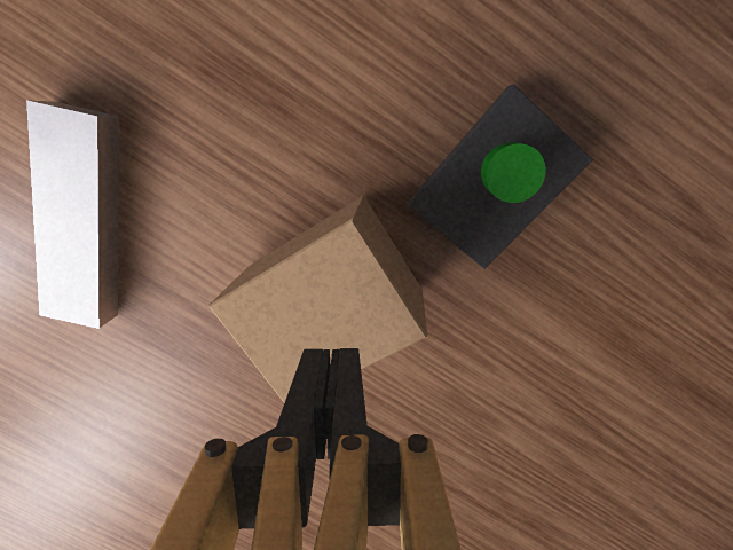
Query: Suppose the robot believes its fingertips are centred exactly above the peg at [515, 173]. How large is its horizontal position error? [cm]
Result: 9.2cm.
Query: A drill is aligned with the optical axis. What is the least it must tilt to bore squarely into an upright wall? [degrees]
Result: 70 deg.
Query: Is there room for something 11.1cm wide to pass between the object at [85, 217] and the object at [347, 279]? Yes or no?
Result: No.
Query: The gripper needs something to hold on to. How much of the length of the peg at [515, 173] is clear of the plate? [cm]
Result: 1.2cm.
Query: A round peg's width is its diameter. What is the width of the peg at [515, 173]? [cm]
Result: 2.3cm.
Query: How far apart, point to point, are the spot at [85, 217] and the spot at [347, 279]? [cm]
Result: 13.2cm.
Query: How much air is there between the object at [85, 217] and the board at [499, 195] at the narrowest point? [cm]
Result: 13.9cm.
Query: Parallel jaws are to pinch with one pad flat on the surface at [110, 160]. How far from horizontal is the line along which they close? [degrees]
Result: 0 deg.
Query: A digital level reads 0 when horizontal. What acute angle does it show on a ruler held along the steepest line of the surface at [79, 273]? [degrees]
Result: 0 deg.
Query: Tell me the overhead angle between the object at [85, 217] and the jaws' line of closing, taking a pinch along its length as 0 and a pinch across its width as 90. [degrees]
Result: 78 deg.
